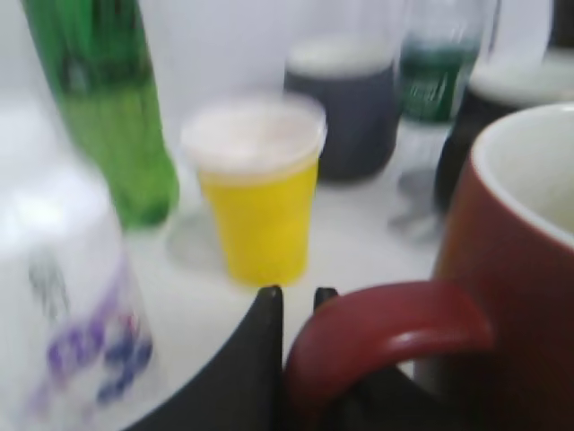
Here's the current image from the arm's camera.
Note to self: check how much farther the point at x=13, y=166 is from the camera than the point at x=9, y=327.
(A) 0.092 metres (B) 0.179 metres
(B) 0.179 metres

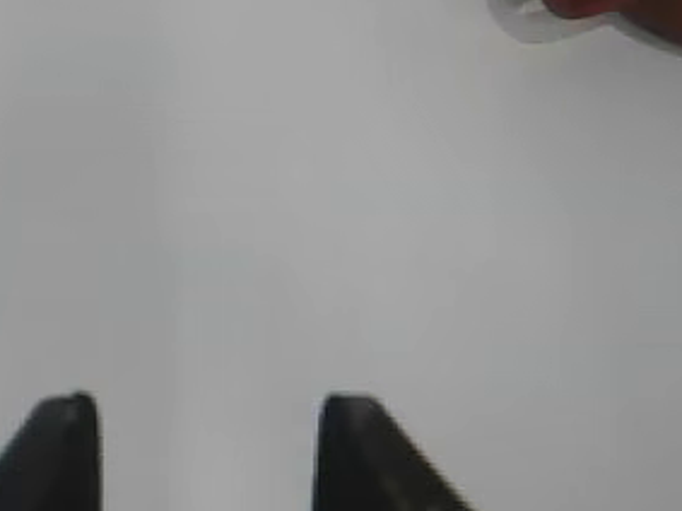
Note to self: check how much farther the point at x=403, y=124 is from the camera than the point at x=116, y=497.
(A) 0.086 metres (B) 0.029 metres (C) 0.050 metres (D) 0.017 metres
(A) 0.086 metres

